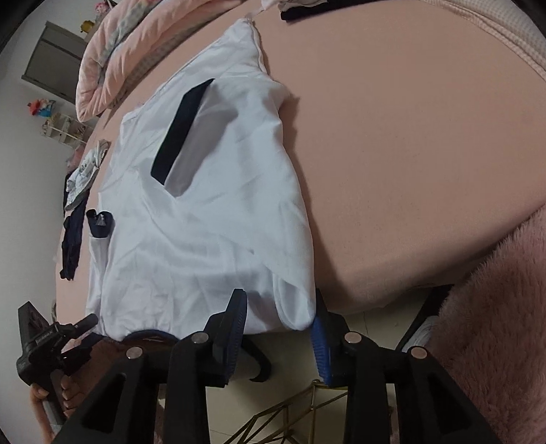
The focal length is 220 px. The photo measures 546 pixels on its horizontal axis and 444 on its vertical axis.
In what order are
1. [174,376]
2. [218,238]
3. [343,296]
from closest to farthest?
[174,376], [343,296], [218,238]

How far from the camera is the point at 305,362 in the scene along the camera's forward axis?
503mm

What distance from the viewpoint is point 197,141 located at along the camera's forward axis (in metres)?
0.17

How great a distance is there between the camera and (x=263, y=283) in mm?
117

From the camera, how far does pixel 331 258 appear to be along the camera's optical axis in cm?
11.2

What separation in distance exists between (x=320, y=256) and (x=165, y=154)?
0.478ft

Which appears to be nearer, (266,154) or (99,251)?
(266,154)

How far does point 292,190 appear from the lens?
0.12 metres

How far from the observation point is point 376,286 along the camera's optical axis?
97mm

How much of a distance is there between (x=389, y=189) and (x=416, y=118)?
55 millimetres

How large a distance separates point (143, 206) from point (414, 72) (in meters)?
0.27

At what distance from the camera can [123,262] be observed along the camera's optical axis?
197mm

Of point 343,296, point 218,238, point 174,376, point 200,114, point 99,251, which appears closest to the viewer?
point 174,376

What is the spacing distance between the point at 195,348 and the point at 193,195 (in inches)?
4.81

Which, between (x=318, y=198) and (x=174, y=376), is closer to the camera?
(x=174, y=376)

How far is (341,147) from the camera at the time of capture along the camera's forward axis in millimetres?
128

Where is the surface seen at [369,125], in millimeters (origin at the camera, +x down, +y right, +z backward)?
(-61, 60, -122)

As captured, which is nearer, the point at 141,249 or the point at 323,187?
the point at 323,187

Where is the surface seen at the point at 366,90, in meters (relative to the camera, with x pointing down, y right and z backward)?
(-0.095, 0.066, -0.130)

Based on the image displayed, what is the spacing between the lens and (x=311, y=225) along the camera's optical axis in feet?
0.40

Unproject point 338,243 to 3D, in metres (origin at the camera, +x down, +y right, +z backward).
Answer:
(0.011, 0.034, -0.112)

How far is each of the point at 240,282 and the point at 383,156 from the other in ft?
0.35

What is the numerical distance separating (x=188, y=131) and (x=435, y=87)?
0.627ft
